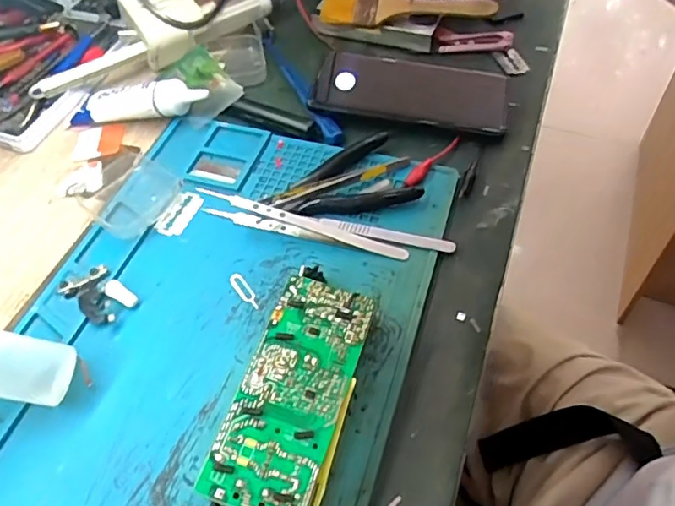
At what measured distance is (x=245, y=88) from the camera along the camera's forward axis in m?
0.52

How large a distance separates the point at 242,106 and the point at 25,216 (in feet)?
0.63

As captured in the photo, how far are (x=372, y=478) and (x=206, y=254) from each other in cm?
19.3

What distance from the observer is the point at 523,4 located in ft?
1.88

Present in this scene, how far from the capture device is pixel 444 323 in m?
0.37

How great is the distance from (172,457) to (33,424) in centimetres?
8.7

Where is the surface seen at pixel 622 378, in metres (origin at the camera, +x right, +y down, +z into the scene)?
(0.283, 0.125, 0.576)

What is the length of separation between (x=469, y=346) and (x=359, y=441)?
90mm

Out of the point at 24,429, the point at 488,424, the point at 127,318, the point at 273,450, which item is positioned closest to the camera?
the point at 273,450

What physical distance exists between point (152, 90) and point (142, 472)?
308mm

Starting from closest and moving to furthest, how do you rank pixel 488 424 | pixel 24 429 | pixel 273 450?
pixel 273 450
pixel 24 429
pixel 488 424

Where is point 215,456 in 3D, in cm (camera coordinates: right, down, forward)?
(-6.2, 10.4, 29.8)

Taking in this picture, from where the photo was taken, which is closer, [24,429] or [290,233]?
[24,429]

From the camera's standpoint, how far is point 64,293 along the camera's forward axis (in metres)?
0.39

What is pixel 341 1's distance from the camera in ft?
1.82

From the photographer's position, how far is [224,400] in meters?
0.35

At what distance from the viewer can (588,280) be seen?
1547 mm

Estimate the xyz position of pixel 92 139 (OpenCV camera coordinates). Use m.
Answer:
(-0.214, -0.099, 0.502)

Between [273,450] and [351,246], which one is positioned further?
[351,246]

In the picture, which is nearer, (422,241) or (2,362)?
(2,362)

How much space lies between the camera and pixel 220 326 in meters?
0.38

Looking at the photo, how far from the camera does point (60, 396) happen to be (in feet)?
1.12
